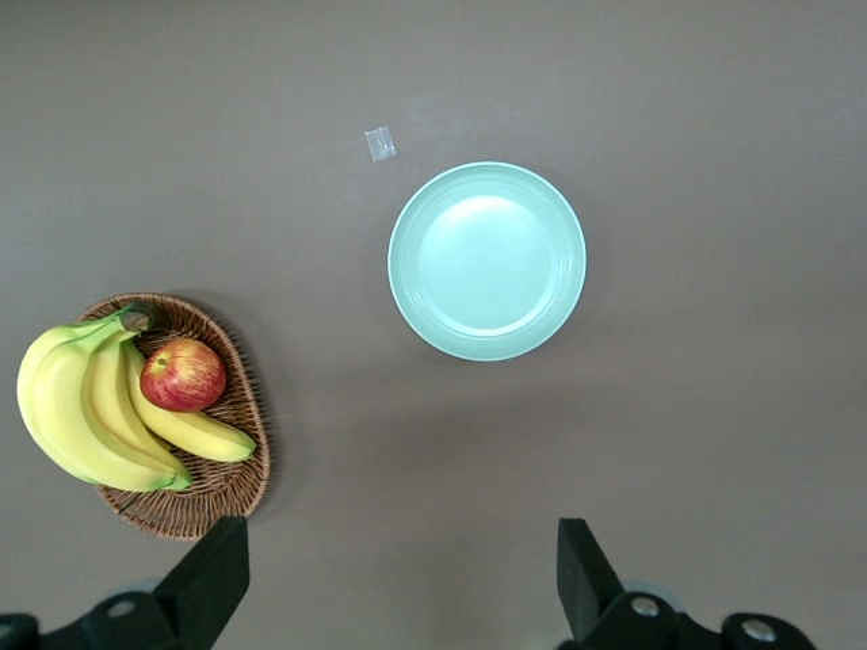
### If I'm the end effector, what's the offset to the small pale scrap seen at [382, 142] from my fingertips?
Reaching the small pale scrap seen at [382, 142] means the fingers travel 4.5 centimeters to the left, 21.8 centimeters up and 38.0 centimeters forward.

